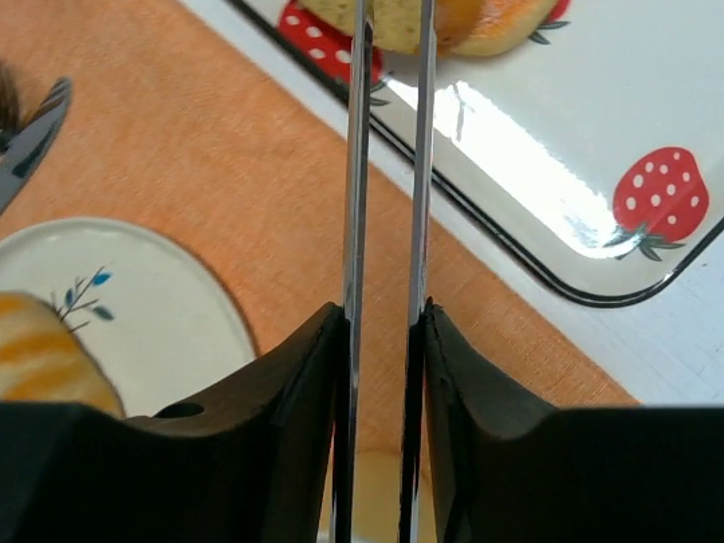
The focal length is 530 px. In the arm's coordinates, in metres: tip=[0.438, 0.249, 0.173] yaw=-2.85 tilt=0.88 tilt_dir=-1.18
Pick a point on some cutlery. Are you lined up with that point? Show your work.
Cutlery: pixel (31, 145)
Going straight down, the gripper lands at: (423, 284)
Error right in the image ~ -0.239 m
Error up in the image ~ 0.079 m
Image right, in the arm's axes = (cos(yaw), sin(yaw)) = (cos(-2.85), sin(-2.85)) = (-0.958, -0.287)
Image up, in the arm's axes = (-sin(yaw), cos(yaw)) = (0.287, -0.958)
Move = error right * image right + error up * image up = -0.239 * (-0.958, -0.287) + 0.079 * (0.287, -0.958) = (0.252, -0.007) m
Target = tip + move = (0.438, 0.249) + (0.252, -0.007) = (0.690, 0.242) m
Length of the move = sqrt(0.252**2 + (-0.007)**2) = 0.252 m
Lined up (within 0.02 m)? 0.252 >= 0.02, so no
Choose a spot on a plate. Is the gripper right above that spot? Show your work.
Plate: pixel (146, 310)
Going straight down, the gripper lands at: (423, 284)
Error right in the image ~ -0.164 m
Error up in the image ~ -0.019 m
Image right, in the arm's axes = (cos(yaw), sin(yaw)) = (cos(-2.85), sin(-2.85)) = (-0.958, -0.287)
Image up, in the arm's axes = (-sin(yaw), cos(yaw)) = (0.287, -0.958)
Move = error right * image right + error up * image up = -0.164 * (-0.958, -0.287) + (-0.019) * (0.287, -0.958) = (0.152, 0.065) m
Target = tip + move = (0.438, 0.249) + (0.152, 0.065) = (0.590, 0.314) m
Length of the move = sqrt(0.152**2 + 0.065**2) = 0.165 m
Lined up (within 0.02 m)? 0.165 >= 0.02, so no
